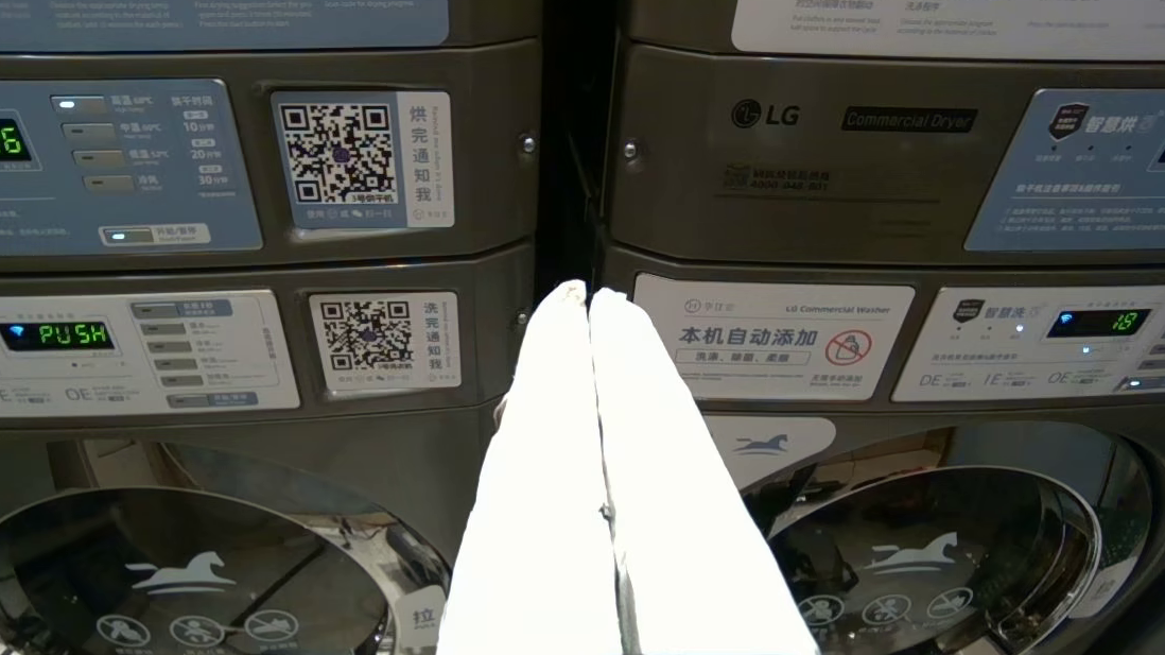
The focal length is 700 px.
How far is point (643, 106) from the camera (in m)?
0.41
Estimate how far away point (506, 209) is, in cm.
44.8
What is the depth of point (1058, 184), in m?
0.42
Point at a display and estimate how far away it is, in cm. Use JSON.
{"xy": [30, 337], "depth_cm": 46.0}
